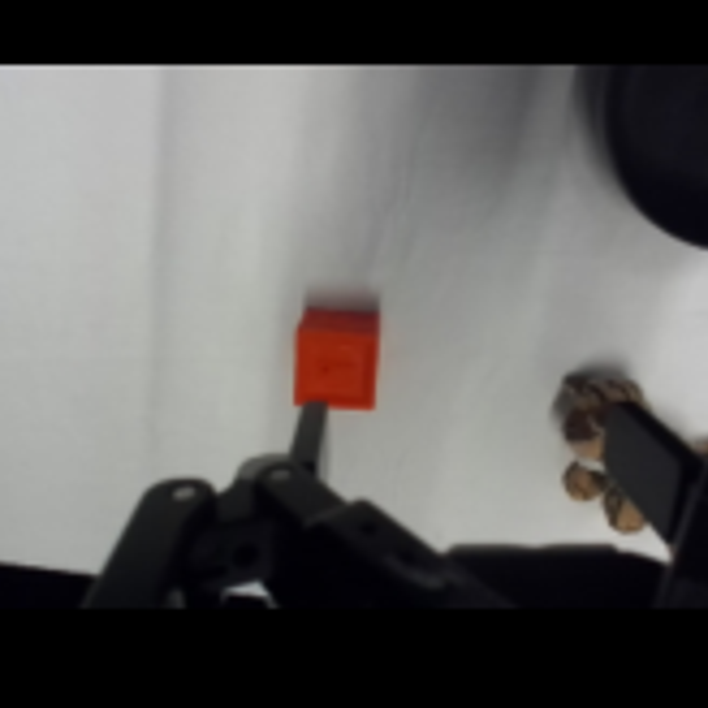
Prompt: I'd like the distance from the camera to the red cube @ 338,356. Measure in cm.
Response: 34.3 cm

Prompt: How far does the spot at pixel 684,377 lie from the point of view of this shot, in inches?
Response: 15.3 in

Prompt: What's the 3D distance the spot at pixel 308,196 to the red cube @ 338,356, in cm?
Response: 11.4 cm

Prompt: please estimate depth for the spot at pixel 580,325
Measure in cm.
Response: 37.9 cm

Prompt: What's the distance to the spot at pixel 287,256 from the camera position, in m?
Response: 0.376 m

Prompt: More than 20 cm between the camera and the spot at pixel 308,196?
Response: Yep

